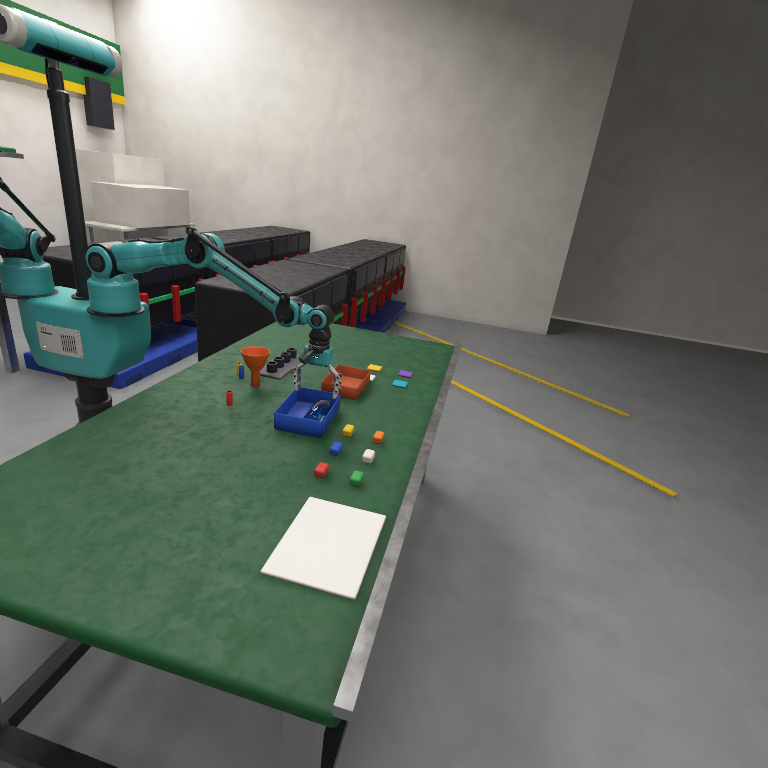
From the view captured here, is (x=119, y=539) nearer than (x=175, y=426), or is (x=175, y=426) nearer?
(x=119, y=539)

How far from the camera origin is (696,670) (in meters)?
1.798

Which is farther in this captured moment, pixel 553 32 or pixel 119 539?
pixel 553 32

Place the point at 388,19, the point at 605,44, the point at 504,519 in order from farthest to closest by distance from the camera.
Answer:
the point at 388,19 > the point at 605,44 > the point at 504,519

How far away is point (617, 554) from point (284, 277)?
2716 mm

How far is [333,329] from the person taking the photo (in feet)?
8.228

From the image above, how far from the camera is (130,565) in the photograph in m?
0.904

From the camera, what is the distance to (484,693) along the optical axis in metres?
1.619

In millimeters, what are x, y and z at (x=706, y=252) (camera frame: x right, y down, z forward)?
(4683, -1909, 6689)

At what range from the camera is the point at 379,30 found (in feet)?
18.097

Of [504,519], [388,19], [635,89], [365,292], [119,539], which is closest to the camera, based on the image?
[119,539]

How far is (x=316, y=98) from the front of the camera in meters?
5.943

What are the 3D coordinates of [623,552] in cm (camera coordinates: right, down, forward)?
(124.0, 87.2, 238.5)

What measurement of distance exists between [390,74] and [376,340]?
4820mm

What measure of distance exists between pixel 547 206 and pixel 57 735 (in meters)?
6.247

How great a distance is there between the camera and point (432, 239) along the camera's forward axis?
6226mm

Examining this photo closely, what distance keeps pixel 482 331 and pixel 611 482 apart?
3379mm

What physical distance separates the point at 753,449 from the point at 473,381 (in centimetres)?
229.3

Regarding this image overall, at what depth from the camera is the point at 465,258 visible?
621.3 centimetres

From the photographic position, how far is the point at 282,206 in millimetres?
6547

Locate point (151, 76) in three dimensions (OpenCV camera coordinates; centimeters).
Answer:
(-319.7, -422.8, 633.4)

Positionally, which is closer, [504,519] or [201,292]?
[504,519]

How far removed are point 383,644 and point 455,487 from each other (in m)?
1.149
